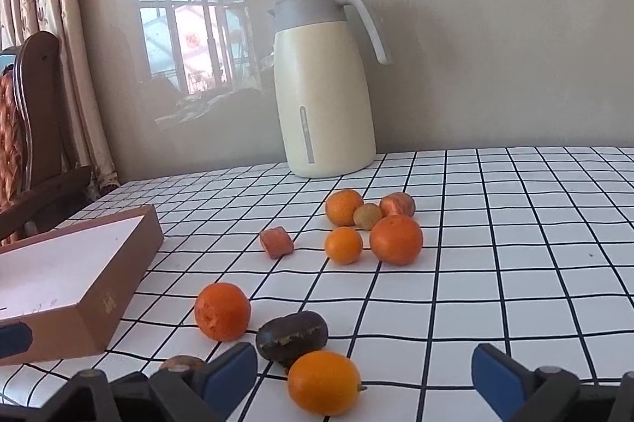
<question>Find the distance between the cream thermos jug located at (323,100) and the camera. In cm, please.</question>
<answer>Roughly 50.2 centimetres</answer>
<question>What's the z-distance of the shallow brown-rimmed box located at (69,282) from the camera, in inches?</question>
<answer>Roughly 14.4 inches</answer>
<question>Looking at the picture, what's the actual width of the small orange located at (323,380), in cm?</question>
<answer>Roughly 3.6 centimetres</answer>
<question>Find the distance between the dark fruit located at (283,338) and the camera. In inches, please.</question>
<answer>Roughly 8.5 inches</answer>
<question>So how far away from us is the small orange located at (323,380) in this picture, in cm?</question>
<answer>Roughly 18.5 centimetres</answer>
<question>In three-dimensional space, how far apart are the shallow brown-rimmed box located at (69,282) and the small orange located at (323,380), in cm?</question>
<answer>Roughly 36.2 centimetres</answer>
